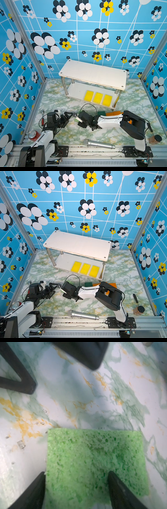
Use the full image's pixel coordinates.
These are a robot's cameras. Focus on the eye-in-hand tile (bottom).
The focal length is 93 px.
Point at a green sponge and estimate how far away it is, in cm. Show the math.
Position in the image: (94, 454)
Endpoints: (46, 468), (145, 468)
Span in pixels = 145 − 46 = 99 px
True span ≈ 10.3 cm
Depth = focal length × true span / span in pixels = 93 × 10.3 / 99 = 9.7 cm
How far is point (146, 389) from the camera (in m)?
0.167
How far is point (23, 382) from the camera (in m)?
0.105
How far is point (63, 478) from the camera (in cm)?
8.4
